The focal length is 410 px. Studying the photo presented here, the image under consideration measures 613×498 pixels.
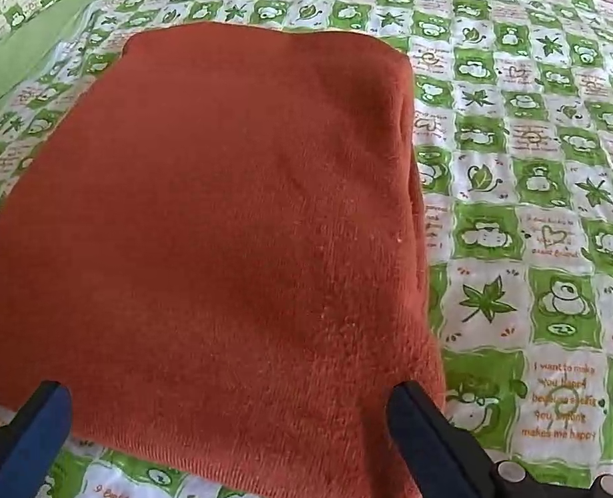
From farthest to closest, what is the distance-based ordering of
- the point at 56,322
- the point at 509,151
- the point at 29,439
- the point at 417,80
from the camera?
the point at 417,80 > the point at 509,151 > the point at 56,322 > the point at 29,439

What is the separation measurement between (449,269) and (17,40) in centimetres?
65.4

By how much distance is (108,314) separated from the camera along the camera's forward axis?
0.497ft

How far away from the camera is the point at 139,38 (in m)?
0.29

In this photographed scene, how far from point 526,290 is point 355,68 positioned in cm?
16.2

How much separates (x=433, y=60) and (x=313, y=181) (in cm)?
22.7

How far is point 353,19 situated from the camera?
351 millimetres

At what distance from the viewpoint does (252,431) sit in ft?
0.43

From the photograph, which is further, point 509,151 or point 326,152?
point 509,151

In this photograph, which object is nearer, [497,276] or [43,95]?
[497,276]

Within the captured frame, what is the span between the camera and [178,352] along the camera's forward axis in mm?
145

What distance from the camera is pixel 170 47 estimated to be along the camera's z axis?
0.921ft

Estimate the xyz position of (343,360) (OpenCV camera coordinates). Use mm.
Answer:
(14, 39, 144)

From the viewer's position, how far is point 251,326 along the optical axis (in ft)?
0.49

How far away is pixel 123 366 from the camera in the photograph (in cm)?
14.1

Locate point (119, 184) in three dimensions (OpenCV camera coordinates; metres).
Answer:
(-0.093, -0.034, 0.190)

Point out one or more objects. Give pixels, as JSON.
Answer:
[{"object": "green checked bedspread", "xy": [599, 264]}]

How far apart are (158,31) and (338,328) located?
0.951 ft
